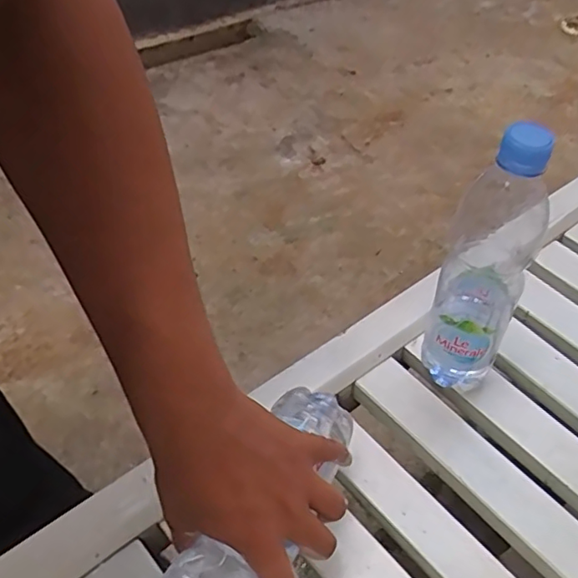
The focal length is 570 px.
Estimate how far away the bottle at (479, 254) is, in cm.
44.8
